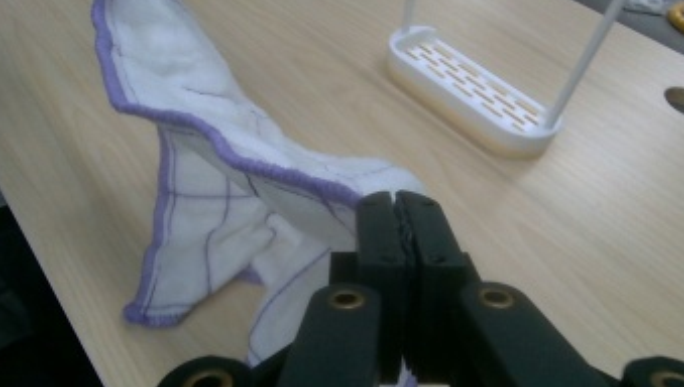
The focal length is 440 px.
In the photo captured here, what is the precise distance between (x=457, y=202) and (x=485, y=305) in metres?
0.248

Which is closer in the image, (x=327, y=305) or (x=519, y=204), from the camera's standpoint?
(x=327, y=305)

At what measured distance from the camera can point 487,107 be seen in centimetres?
36.0

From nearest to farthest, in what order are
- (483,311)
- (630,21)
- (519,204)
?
(483,311)
(519,204)
(630,21)

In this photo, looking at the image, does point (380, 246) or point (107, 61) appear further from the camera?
point (107, 61)

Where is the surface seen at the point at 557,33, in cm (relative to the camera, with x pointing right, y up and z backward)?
(23.5, 17.5, -47.1)

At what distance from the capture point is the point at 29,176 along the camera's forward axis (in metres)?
0.295

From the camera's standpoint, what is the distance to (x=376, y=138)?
344mm

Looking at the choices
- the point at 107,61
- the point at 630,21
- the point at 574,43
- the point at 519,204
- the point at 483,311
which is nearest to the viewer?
the point at 483,311

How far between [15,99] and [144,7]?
8.59 inches

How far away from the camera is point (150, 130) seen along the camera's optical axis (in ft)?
1.087

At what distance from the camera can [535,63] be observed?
1.410 feet

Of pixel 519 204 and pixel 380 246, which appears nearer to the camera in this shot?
pixel 380 246

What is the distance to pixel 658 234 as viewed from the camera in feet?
0.997

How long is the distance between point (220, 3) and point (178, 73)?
0.995ft

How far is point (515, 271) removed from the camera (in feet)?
0.905

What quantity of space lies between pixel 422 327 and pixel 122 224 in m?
0.251

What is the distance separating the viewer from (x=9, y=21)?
402 mm

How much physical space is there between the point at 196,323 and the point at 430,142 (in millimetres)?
214

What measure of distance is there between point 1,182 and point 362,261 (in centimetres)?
31.0

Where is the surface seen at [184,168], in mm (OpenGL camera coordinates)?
(-74, 12, -209)

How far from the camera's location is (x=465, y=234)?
29.1 cm

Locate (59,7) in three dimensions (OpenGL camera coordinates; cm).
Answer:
(-27.0, 17.9, -42.4)
